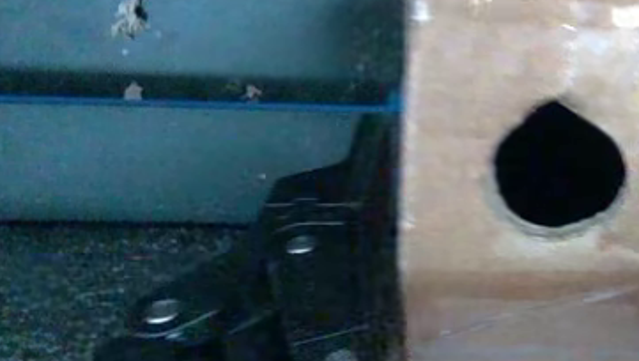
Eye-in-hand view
What's the depth to the spot at pixel column 340, row 117, in centimeters? No need to be exact.
=> 23 cm
Can you tell how far the spot at pixel column 315, row 138 is from the camera, in centimeters? No need to be exact.
=> 23 cm
Which has the lower depth value, the spot at pixel column 160, row 351 or the spot at pixel column 149, row 124?
=> The spot at pixel column 160, row 351
